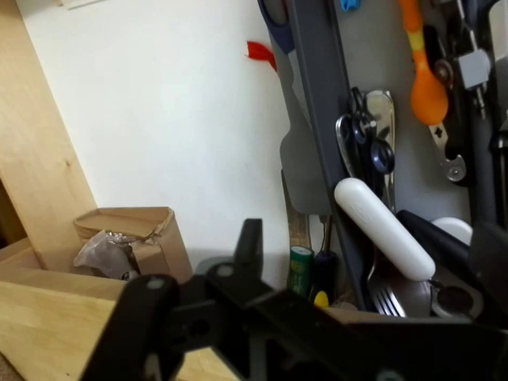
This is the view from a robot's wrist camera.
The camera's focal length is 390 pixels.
Input: Sanity check: how long is the white handle really? No need to be exact.
Output: 11 cm.
Input: Measure the width of the white handle from the image. No need to be exact.
Output: 3 cm.
Input: Between the white handle located at (373, 217) and the orange spoon located at (429, 96), what's the distance? No need to be exact.
Output: 10 cm.
Input: How far from the camera would you say the white handle is? No need to be exact.
Output: 31 cm.
